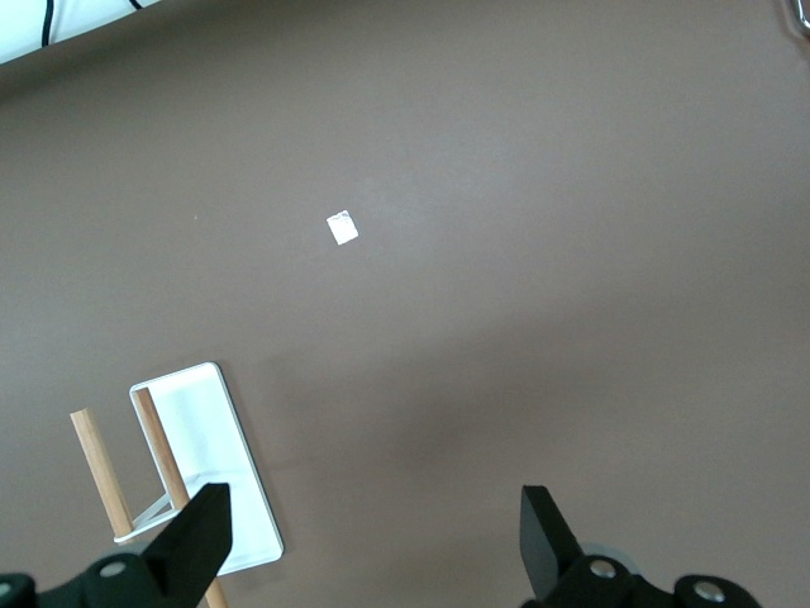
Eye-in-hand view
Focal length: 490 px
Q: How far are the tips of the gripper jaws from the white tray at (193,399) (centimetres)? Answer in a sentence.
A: Distance is 44.4 centimeters.
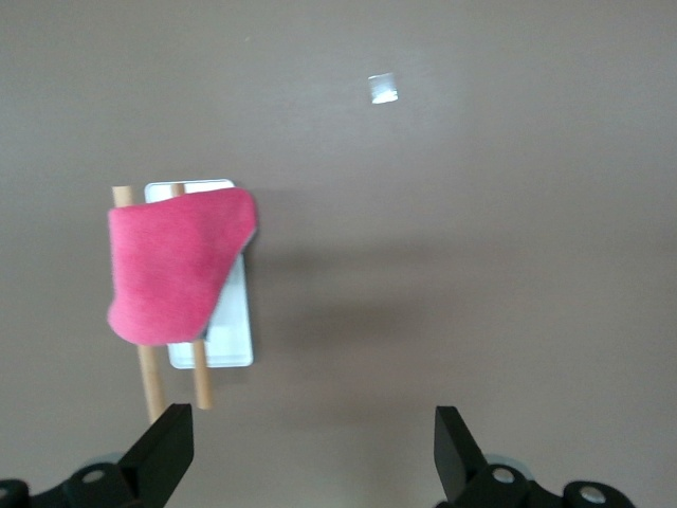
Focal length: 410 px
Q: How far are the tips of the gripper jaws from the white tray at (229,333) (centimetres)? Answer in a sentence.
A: Distance is 38.5 centimeters.
